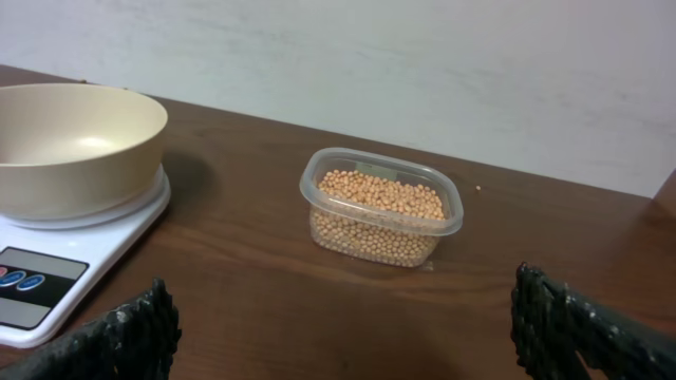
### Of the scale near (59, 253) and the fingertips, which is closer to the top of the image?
The scale near (59, 253) is closer to the top edge than the fingertips.

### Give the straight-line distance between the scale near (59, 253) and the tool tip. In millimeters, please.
Something like 276 millimetres.

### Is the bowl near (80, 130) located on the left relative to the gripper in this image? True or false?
True

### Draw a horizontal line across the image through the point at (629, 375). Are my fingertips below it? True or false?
False.

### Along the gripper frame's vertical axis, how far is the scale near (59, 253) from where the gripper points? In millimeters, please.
It's 86 millimetres down.

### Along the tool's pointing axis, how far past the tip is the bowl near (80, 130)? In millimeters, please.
275 millimetres or so.

